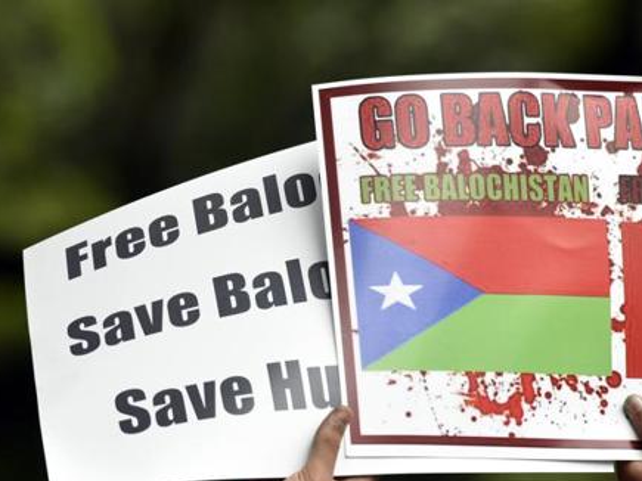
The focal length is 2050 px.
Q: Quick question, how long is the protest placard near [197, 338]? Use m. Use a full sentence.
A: A ruler laid along the protest placard near [197, 338] would read about 0.45 m.
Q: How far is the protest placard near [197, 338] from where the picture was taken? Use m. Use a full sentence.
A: Looking through the camera, the protest placard near [197, 338] is about 1.57 m away.
